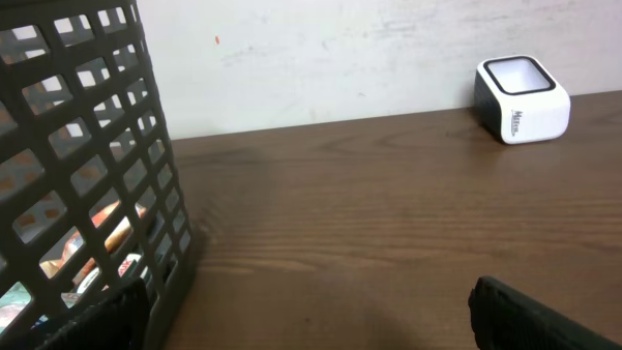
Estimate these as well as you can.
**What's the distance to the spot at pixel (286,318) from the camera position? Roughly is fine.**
28 centimeters

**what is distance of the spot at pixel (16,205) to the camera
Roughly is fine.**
14 centimeters

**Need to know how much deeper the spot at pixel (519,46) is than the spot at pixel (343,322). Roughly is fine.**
26 centimeters

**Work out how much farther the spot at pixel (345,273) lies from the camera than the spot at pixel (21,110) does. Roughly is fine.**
17 centimeters

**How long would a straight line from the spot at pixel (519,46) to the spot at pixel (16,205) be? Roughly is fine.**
63 centimeters

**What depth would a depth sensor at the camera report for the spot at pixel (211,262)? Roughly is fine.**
35 centimeters

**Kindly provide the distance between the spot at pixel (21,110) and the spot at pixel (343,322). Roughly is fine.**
24 centimeters

